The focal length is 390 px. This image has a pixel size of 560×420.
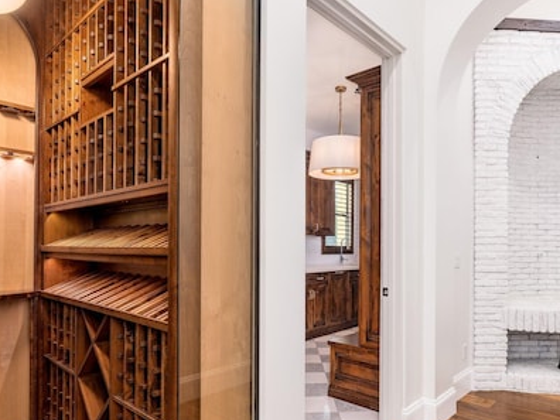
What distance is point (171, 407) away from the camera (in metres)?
1.45

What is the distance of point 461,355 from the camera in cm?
300

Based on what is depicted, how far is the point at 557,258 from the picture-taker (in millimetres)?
3899

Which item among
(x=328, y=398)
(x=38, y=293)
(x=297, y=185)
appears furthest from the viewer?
(x=328, y=398)

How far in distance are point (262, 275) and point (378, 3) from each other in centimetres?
171

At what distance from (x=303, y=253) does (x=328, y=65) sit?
2.93 metres

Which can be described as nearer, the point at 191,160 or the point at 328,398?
the point at 191,160

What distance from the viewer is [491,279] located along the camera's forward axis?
10.7ft

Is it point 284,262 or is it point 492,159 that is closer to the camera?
point 284,262

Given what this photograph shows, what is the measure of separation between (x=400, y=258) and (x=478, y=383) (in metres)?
1.69

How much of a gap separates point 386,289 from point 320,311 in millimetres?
2974

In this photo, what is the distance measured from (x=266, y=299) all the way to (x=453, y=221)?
1.90m

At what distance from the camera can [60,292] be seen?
2464mm

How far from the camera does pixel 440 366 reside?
2575 mm

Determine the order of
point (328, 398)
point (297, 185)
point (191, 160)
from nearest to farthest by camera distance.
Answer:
1. point (191, 160)
2. point (297, 185)
3. point (328, 398)

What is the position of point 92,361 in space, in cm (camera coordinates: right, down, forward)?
(-106, 87, 225)

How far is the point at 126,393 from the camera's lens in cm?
185

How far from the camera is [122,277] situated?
2350 millimetres

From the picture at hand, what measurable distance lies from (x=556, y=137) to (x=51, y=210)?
4.80m

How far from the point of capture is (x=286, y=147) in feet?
5.57

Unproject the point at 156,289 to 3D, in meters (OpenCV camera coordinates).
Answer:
(-0.61, 0.40, 1.96)

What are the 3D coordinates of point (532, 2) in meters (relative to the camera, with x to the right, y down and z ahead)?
(2.28, -1.86, 3.47)

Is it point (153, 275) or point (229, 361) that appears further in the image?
point (153, 275)
